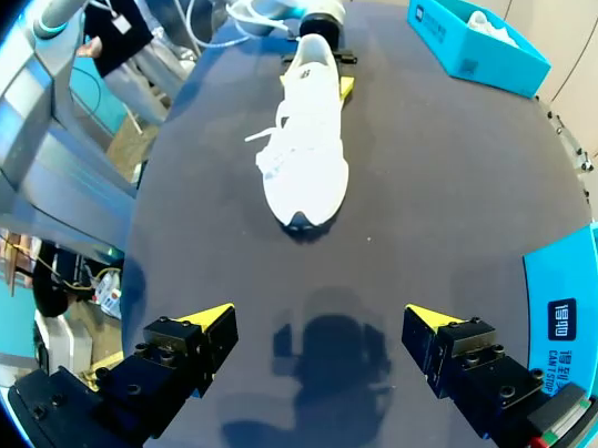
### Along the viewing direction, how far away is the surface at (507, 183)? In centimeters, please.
It's about 26.7 cm away.

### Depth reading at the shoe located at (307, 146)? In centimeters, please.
Looks like 24.8 cm.

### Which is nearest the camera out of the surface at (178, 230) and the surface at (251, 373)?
the surface at (251, 373)

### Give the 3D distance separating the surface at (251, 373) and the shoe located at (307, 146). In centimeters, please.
27.7 cm or so.

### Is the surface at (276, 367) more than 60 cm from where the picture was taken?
No

